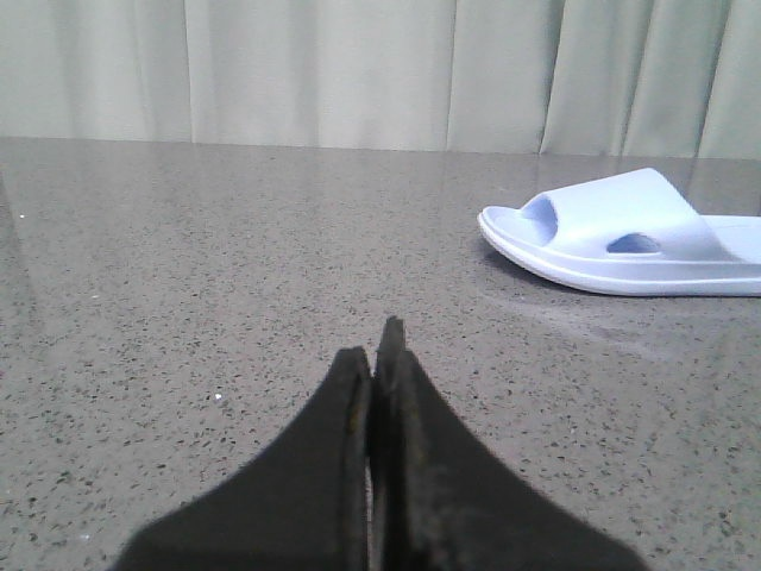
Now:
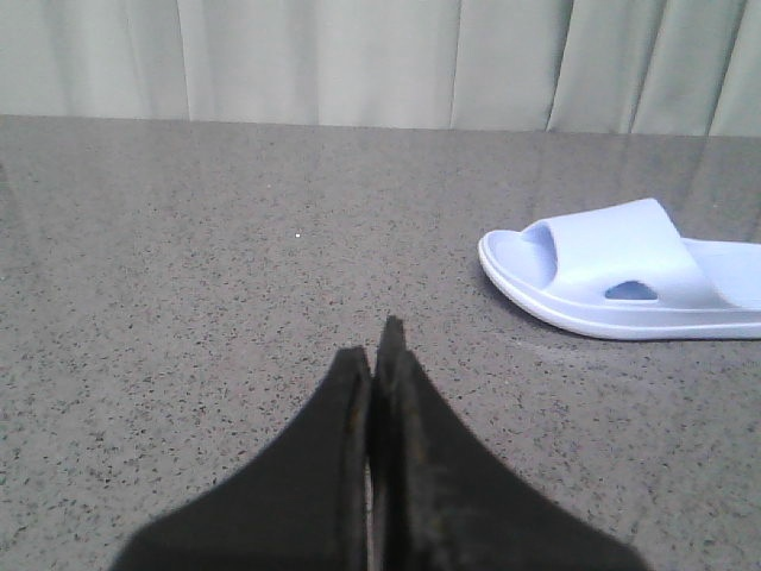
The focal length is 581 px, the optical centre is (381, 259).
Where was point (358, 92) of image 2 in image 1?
[357, 116]
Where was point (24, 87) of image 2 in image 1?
[32, 109]
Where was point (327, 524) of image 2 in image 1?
on the gripper
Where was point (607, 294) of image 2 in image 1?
[609, 248]
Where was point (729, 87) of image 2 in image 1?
[714, 111]
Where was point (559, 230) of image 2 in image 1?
[559, 197]
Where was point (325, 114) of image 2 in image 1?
[324, 137]
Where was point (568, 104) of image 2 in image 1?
[560, 126]
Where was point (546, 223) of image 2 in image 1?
[545, 195]
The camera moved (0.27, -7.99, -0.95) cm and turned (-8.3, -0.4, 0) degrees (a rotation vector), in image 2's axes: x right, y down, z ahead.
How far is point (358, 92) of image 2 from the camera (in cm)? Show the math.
In image 1: (357, 116)
Lens distortion: small
With the camera's turn undone = (357, 116) rotated by (8.3, 0.4, 0) degrees = (360, 23)
Disparity in y = 23 − 92 = -69 px
Pixels from centre = 23 − 259 = -236 px
Depth = (focal length × move down − pixels from centre × move ahead) ÷ disparity = (581 × (-7.99) − (-236) × (-0.95)) ÷ (-69) = (-4642.19 − 224.2) ÷ (-69) = -4866.39 ÷ (-69) = 70.5 cm
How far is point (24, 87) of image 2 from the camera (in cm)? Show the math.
In image 1: (32, 109)
Lens distortion: small
With the camera's turn undone = (32, 109) rotated by (8.3, 0.4, 0) degrees = (20, 16)
Disparity in y = 16 − 87 = -71 px
Pixels from centre = 16 − 259 = -243 px
Depth = (focal length × move down − pixels from centre × move ahead) ÷ disparity = (581 × (-7.99) − (-243) × (-0.95)) ÷ (-71) = (-4642.19 − 230.85) ÷ (-71) = -4873.04 ÷ (-71) = 68.6 cm
